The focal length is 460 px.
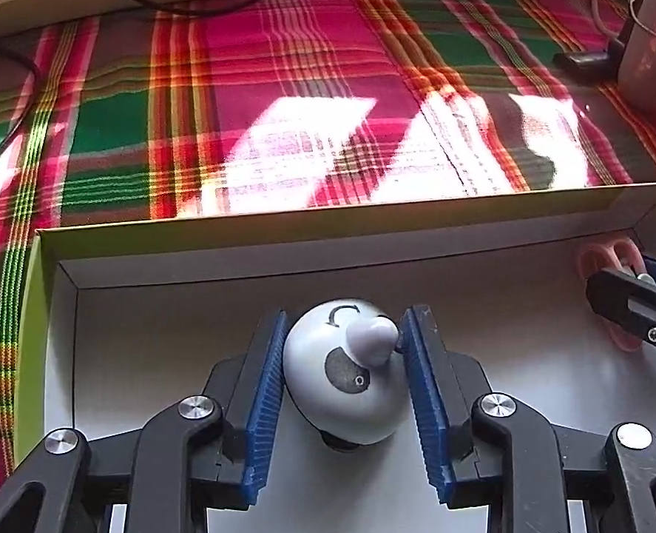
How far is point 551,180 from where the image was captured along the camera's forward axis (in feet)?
0.631

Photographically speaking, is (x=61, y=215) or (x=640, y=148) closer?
(x=61, y=215)

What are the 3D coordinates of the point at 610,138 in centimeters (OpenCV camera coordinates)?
(16.1, -6.8, 21.6)

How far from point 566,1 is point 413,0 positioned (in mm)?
169

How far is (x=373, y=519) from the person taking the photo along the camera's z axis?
0.117 m

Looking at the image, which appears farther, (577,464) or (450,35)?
(450,35)

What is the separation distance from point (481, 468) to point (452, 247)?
0.321 ft

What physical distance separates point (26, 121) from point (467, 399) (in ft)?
0.696

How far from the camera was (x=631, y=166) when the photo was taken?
208 millimetres

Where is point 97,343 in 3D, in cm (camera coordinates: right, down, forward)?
(-7.2, 2.6, 13.0)

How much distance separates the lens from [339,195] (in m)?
0.172

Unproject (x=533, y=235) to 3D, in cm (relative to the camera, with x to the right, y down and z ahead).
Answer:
(7.8, -1.0, 16.1)

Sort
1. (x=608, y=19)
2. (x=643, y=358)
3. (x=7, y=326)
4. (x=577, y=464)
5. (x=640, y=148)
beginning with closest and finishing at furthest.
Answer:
1. (x=577, y=464)
2. (x=7, y=326)
3. (x=643, y=358)
4. (x=640, y=148)
5. (x=608, y=19)

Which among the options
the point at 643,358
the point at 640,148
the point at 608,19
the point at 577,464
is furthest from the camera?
the point at 608,19

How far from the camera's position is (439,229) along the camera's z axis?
144 mm

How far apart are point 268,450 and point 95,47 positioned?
8.84 inches

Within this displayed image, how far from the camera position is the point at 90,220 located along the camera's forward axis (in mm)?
151

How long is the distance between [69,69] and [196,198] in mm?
118

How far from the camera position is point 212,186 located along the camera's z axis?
16.6 centimetres

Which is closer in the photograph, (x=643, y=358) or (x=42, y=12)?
(x=643, y=358)

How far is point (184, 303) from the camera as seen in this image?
141 mm

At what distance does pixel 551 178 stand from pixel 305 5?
6.85 inches

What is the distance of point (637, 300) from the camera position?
13.1 centimetres
